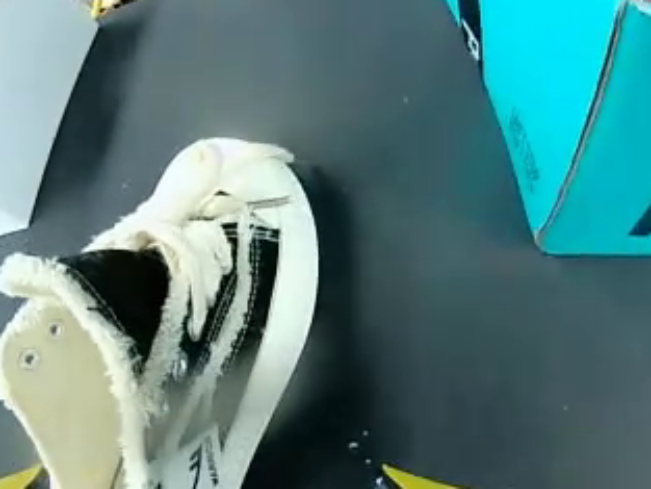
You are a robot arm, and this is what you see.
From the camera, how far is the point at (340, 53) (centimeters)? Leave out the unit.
31.7
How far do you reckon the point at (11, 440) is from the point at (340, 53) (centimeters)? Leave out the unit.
38.3
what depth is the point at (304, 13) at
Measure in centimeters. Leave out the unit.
35.1
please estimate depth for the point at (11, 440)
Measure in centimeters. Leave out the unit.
23.2
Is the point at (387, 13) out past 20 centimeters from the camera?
yes
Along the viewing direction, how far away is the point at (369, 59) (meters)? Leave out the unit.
0.308
